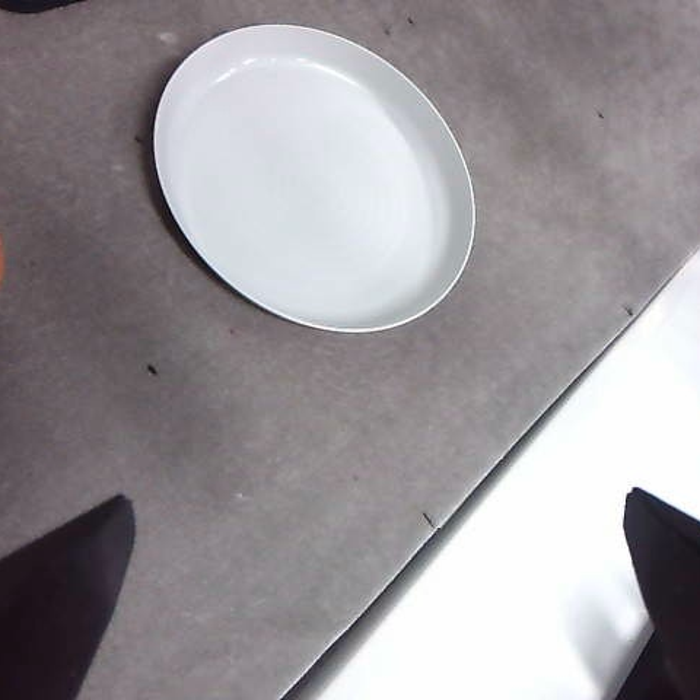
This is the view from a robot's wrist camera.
(1) does the light grey plate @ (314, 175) fall within 50 cm of gripper tips
Format: JSON
Solution: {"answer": true}
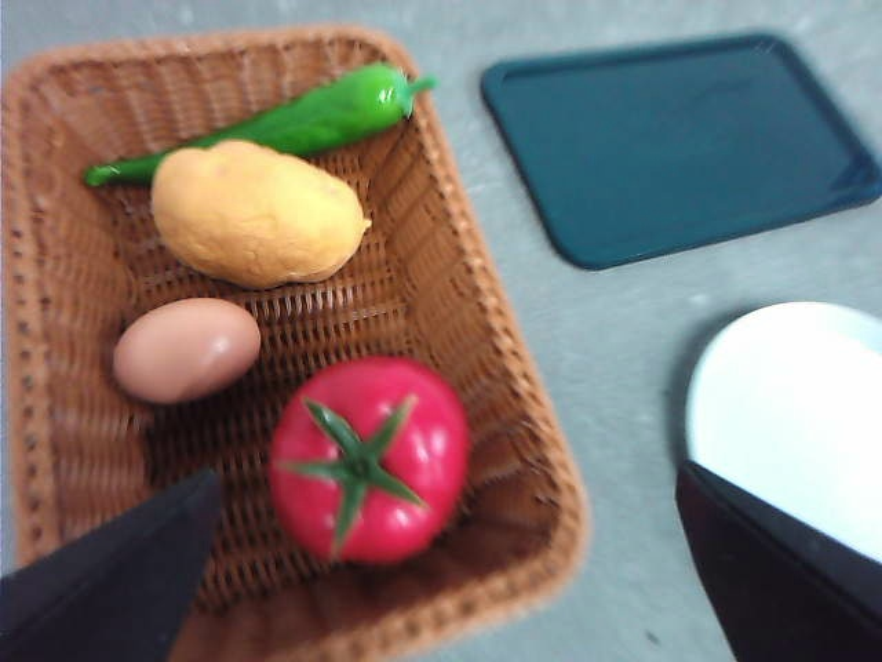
(2) does the tomato fall within 5 cm of gripper tips
Format: JSON
Solution: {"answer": false}
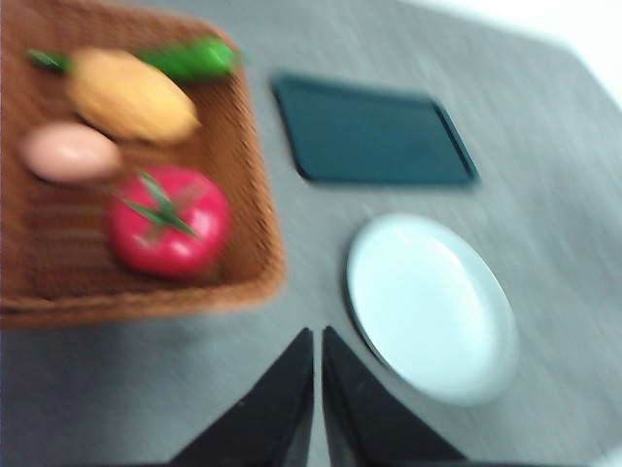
(3) does the basket @ (254, 258) fall within 8.9 cm of gripper tips
Format: JSON
Solution: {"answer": false}
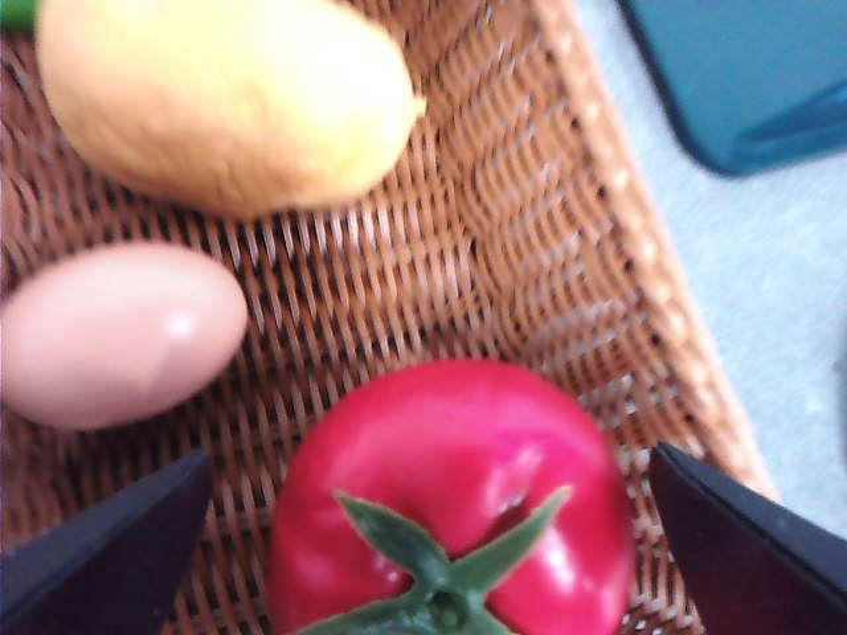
(4) does the matte yellow-orange fruit @ (226, 99) fall within 5 cm of gripper tips
Format: JSON
Solution: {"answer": false}
